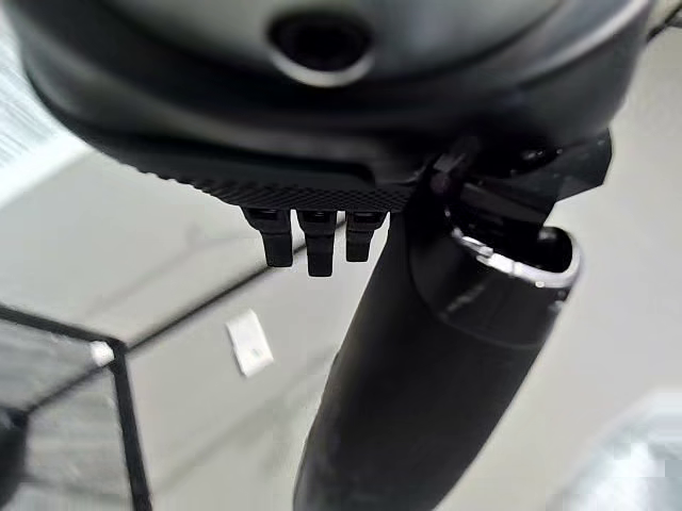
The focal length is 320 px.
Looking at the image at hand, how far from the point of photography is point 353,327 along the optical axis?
0.079 meters

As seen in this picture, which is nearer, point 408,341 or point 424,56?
point 424,56

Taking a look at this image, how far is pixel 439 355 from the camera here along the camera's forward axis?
65mm

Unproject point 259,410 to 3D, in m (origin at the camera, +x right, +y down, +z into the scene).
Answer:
(-0.219, 0.322, 0.730)

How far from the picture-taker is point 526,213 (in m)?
0.060

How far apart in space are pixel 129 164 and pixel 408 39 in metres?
0.057

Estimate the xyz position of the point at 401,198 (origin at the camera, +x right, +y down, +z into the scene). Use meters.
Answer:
(0.010, -0.015, 0.069)

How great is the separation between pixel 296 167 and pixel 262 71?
0.019 metres

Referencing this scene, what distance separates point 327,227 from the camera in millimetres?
141

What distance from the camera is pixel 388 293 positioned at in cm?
6.9

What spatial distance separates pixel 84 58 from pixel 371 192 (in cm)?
4.7

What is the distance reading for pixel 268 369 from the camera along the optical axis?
762 mm

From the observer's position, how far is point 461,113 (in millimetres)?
51

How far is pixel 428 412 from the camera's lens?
71 millimetres

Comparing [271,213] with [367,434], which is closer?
[367,434]

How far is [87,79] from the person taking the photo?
4.4 centimetres

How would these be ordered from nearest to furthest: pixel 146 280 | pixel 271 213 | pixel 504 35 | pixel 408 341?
pixel 504 35
pixel 408 341
pixel 271 213
pixel 146 280

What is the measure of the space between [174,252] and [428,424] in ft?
3.244

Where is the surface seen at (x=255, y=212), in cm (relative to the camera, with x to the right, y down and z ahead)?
(-3.5, -1.9, 11.2)

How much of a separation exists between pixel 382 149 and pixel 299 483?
10.8 cm

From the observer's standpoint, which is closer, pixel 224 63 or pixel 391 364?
pixel 224 63

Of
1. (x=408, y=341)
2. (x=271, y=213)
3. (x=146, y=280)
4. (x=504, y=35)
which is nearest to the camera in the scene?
(x=504, y=35)

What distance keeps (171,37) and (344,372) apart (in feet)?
0.233
